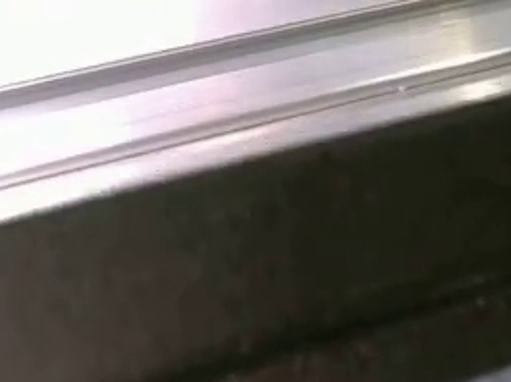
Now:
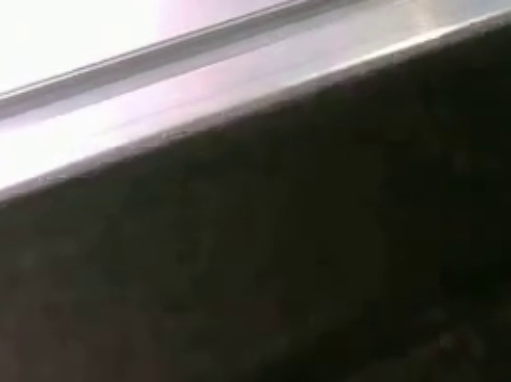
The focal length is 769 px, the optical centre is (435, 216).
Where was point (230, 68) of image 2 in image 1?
[277, 71]
